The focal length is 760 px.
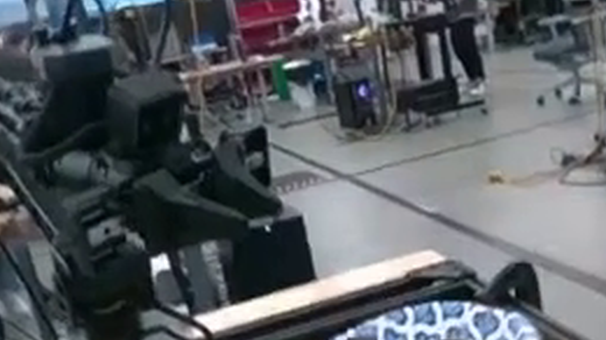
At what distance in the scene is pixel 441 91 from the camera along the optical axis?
6.00m

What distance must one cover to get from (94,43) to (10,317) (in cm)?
184.4

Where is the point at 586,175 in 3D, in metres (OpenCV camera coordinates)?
(1.694, 0.038, 4.406)

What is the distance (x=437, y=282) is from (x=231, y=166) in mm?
340

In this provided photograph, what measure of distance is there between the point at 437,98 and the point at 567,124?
110.3cm

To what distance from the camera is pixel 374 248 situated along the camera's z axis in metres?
3.62

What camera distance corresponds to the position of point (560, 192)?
13.899 ft

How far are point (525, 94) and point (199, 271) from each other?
14.735ft

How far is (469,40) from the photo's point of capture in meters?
5.83

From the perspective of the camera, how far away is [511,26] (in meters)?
5.93

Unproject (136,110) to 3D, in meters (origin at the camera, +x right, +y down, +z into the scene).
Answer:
(-0.120, -0.042, 0.562)

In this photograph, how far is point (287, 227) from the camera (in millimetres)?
2602

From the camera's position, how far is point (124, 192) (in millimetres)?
563

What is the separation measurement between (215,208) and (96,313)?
24.8 centimetres

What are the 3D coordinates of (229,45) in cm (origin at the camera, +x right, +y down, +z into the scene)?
(-49.7, -84.8, 537.1)

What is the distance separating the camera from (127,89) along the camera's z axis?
578mm

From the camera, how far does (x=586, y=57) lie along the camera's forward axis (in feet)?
19.33
